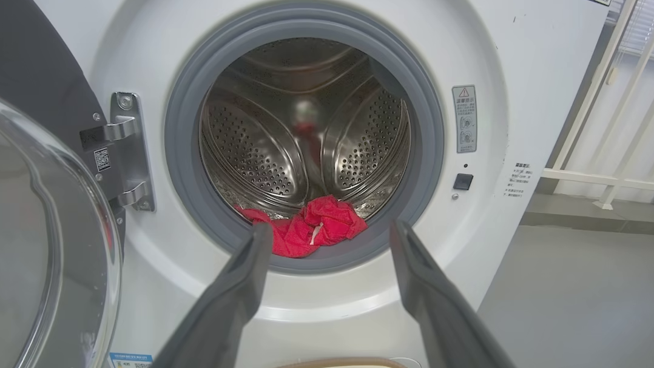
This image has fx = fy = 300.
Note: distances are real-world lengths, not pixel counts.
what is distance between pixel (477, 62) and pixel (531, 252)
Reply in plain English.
Measured point to point, pixel (477, 62) and pixel (531, 252) are 44.2 in apart.

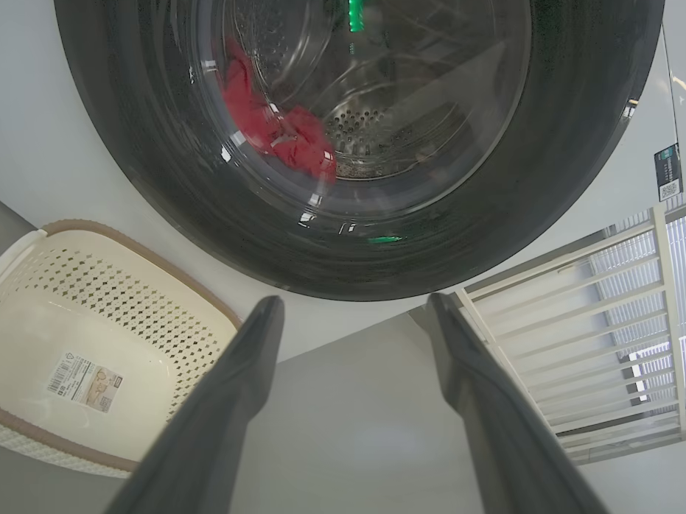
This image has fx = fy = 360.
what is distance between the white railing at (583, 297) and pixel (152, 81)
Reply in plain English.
Measured point to point, the white railing at (583, 297) and pixel (152, 81) are 72.5 in apart.

